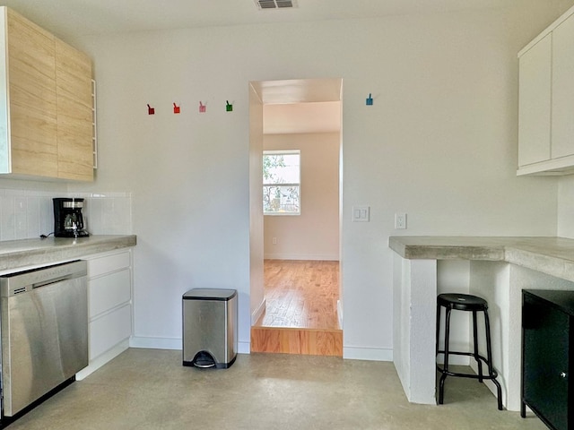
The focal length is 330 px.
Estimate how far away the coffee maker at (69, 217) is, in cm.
266.7
